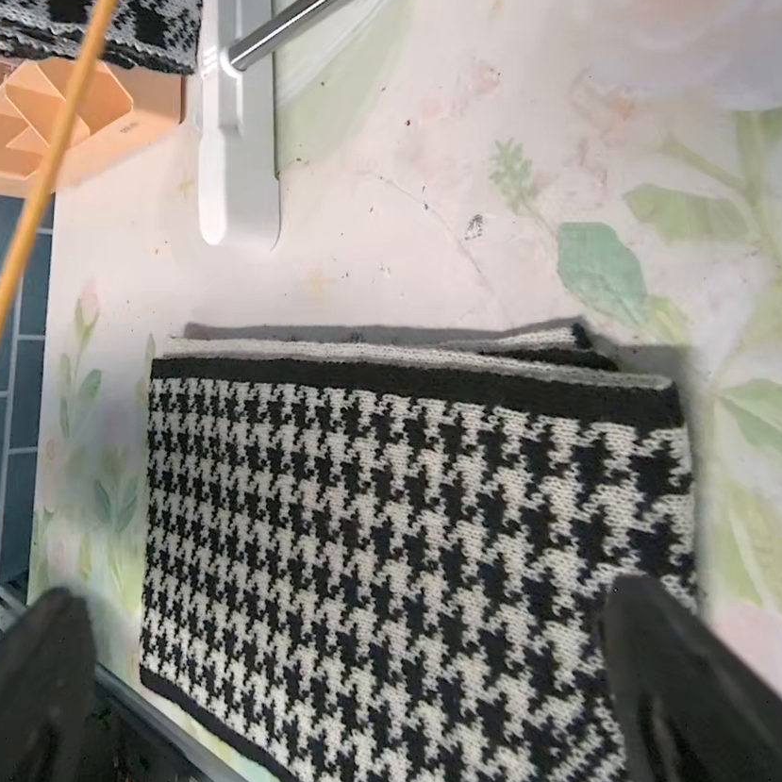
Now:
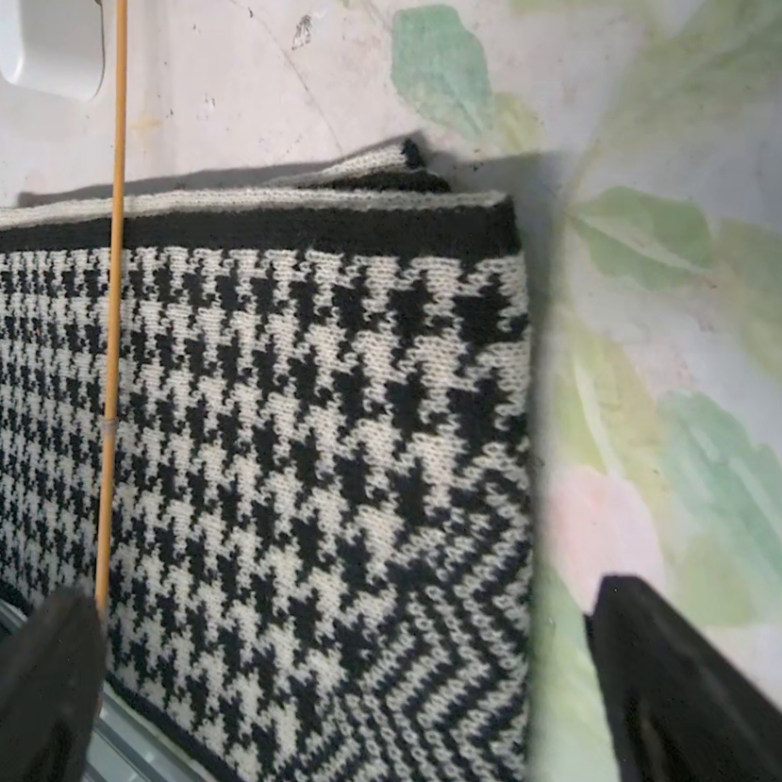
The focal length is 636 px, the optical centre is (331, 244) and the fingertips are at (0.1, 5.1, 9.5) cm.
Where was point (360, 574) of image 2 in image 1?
[548, 681]
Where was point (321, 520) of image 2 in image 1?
[509, 632]
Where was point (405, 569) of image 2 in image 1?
[592, 678]
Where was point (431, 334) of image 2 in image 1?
[611, 484]
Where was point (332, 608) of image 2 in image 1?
[521, 710]
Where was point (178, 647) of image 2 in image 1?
[359, 743]
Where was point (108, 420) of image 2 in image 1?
[288, 532]
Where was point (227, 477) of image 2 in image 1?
[413, 590]
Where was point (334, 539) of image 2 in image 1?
[522, 649]
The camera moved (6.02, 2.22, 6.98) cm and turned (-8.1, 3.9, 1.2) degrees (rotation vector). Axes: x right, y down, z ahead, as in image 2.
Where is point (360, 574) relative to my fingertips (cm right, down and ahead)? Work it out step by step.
Match in image 1: (548, 681)
Lens distortion: small
With the camera's turn undone = (548, 681) rotated by (8.1, -3.9, -1.2) degrees = (493, 549)
Disparity in x = 493 - 360 = 133 px
Pixels from centre = 493 - 331 = 162 px
Depth = (focal length × move right - pixels from centre × move ahead) / disparity = (636 × 6.02 - 162 × 6.98) / 133 = (3828.72 - 1130.76) / 133 = 2697.96 / 133 = 20.3 cm
Right of the camera ≈ 0.9 cm
Down from the camera ≈ 9.8 cm
From the fingertips = (right, down, depth) - fingertips = (0.9, 9.8, 20.3) - (0.1, 5.1, 9.5) = (0.8, 4.7, 10.8) cm
Between the fingers? no
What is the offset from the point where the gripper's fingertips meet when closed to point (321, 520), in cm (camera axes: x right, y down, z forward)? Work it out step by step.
Match in image 1: (509, 632)
Lens distortion: small
With the camera's turn undone = (509, 632) rotated by (8.1, -3.9, -1.2) degrees = (459, 510)
Disparity in x = 459 - 321 = 138 px
Pixels from centre = 459 - 331 = 128 px
Depth = (focal length × move right - pixels from centre × move ahead) / disparity = (636 × 6.02 - 128 × 6.98) / 138 = (3828.72 - 893.44) / 138 = 2935.28 / 138 = 21.3 cm
Right of the camera ≈ -0.3 cm
Down from the camera ≈ 8.6 cm
From the fingertips = (right, down, depth) - fingertips = (-0.3, 8.6, 21.3) - (0.1, 5.1, 9.5) = (-0.4, 3.5, 11.8) cm
Between the fingers? no
